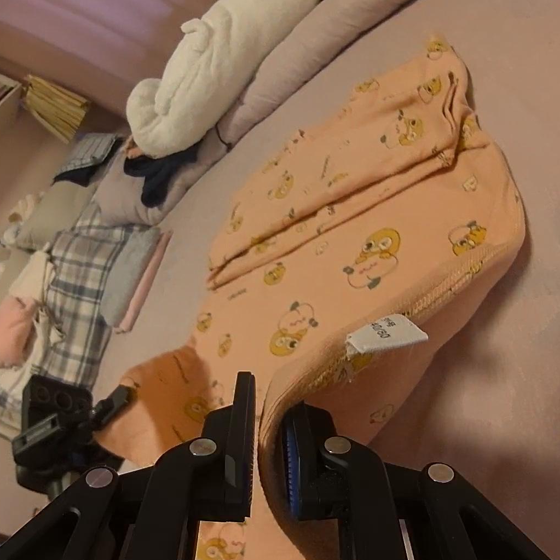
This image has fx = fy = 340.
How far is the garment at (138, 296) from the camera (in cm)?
80.6
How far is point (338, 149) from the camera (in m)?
0.315
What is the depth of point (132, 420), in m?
0.251
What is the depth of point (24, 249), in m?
1.215
